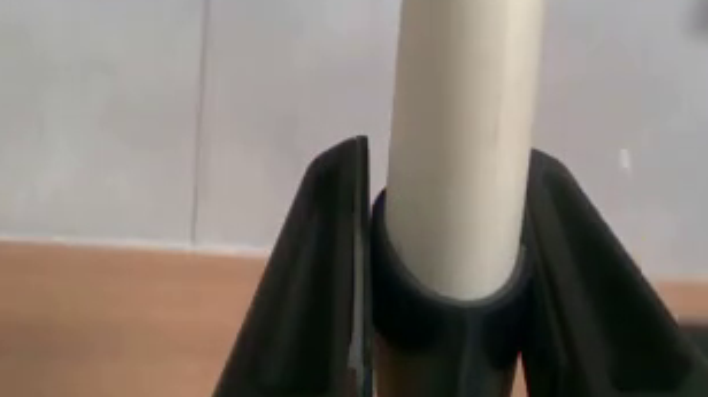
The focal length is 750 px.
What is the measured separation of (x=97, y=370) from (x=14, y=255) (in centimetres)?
15.6

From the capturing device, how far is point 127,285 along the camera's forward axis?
69.7cm

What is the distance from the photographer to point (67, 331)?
640 millimetres

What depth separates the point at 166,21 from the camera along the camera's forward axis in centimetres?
61.5

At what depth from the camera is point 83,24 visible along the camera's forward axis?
609 millimetres

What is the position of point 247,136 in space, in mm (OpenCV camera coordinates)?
(-99, -58, 696)

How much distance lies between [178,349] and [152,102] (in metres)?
0.218

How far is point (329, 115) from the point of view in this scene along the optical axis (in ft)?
2.252

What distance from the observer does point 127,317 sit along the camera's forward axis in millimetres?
668

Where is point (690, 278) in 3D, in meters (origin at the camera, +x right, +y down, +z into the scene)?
(0.393, 0.094, 0.855)

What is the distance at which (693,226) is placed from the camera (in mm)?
794

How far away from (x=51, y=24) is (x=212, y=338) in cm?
29.6

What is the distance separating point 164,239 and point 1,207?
0.497 ft

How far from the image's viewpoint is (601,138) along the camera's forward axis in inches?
27.88

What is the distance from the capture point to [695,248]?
32.23 inches

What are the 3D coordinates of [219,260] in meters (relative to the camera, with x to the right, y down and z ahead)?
(-0.135, 0.062, 0.754)

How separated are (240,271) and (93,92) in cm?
22.0

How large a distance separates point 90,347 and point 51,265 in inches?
4.29
